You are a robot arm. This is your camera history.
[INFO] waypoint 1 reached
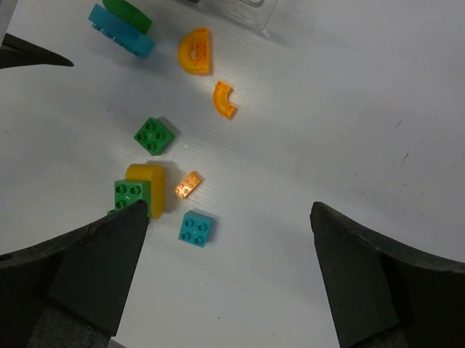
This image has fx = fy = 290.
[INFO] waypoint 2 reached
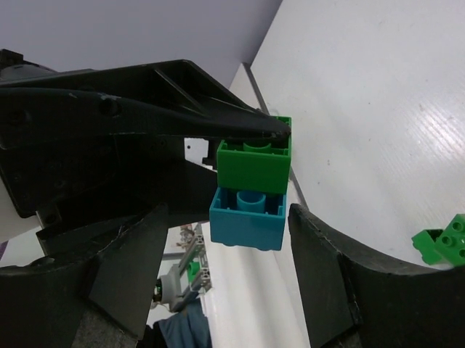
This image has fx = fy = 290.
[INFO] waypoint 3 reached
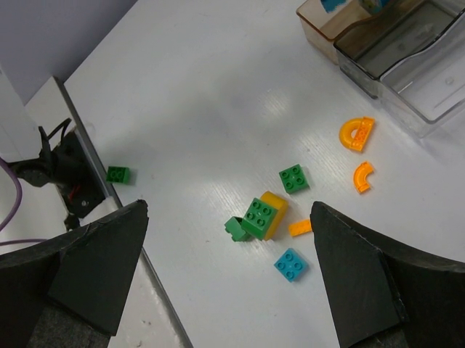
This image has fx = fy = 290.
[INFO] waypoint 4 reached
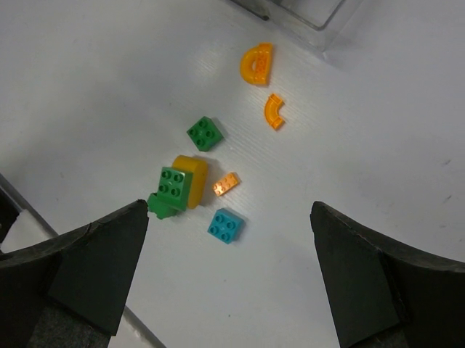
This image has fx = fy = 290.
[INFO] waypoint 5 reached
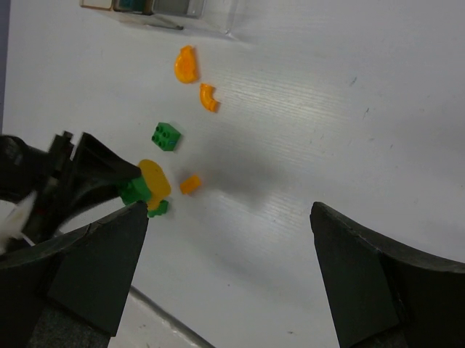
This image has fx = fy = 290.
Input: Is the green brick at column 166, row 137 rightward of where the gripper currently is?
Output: Nope
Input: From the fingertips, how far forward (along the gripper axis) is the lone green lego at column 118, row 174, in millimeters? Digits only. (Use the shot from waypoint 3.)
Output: 255
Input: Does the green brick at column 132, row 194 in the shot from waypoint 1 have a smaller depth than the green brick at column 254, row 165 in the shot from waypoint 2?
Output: Nope
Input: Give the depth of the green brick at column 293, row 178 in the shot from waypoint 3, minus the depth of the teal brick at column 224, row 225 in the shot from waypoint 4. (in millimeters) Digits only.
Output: 52
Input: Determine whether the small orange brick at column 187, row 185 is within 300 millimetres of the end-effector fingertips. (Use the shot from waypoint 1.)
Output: Yep
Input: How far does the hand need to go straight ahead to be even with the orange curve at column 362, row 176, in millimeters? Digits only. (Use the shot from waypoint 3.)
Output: 156
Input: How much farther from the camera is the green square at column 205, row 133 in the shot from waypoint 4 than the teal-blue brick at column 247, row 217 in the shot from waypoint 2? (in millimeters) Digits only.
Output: 232
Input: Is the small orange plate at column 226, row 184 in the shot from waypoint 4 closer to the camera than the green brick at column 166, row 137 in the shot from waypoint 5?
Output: Yep
